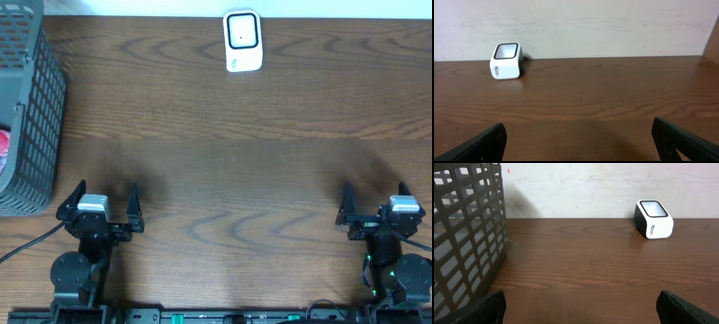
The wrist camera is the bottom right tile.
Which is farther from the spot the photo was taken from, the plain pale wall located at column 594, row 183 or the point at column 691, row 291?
That would be the plain pale wall located at column 594, row 183.
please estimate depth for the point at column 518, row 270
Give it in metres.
0.368m from the camera.
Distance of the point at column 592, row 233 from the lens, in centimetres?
That's 51.6cm.
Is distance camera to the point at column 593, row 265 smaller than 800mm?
yes
